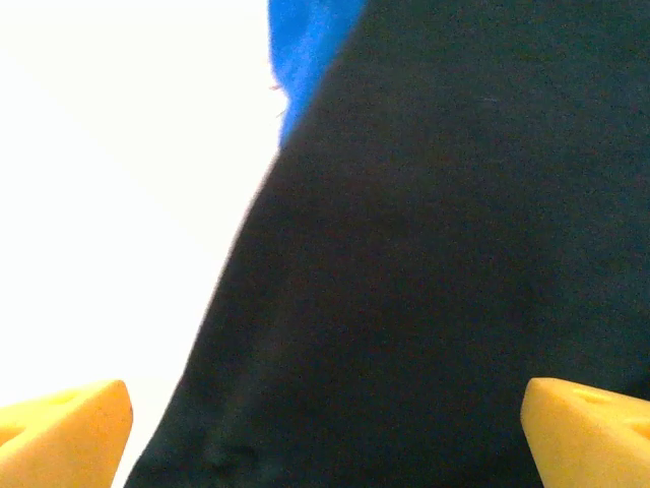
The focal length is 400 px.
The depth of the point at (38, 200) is 184 mm.
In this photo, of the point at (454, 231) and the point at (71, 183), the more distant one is the point at (71, 183).
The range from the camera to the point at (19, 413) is 73 mm.
